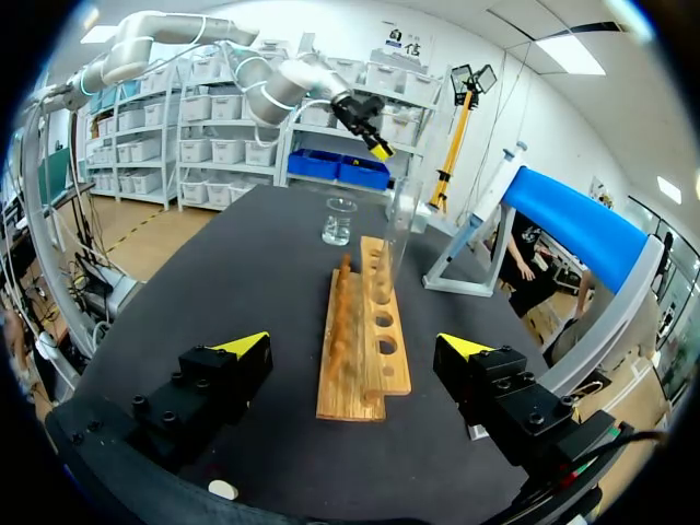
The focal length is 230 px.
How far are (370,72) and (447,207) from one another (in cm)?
168.9

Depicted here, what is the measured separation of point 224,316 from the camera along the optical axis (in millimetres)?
264

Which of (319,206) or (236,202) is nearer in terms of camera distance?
(236,202)

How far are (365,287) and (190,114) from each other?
229.1cm

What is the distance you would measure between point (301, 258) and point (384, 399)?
0.284 m

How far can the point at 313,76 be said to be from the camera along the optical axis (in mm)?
401

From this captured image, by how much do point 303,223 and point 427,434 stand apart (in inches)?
19.30

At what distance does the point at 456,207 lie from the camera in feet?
8.126

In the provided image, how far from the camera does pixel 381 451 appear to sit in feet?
0.536

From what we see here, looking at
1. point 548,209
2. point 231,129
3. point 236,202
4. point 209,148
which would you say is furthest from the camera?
point 231,129

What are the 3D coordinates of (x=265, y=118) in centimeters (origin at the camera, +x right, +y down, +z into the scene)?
(-21.1, -32.3, 44.5)

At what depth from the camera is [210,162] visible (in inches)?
68.78

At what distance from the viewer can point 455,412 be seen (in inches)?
8.13

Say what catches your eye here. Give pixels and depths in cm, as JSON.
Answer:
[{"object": "test tube", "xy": [404, 228], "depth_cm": 19.1}, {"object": "rack", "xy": [366, 328], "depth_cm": 19.7}]

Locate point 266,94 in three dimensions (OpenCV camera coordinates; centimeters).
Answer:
(-19.8, -36.2, 39.8)

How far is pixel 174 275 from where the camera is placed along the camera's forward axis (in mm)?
294

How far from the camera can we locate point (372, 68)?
1.380 metres

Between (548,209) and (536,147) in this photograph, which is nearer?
(548,209)
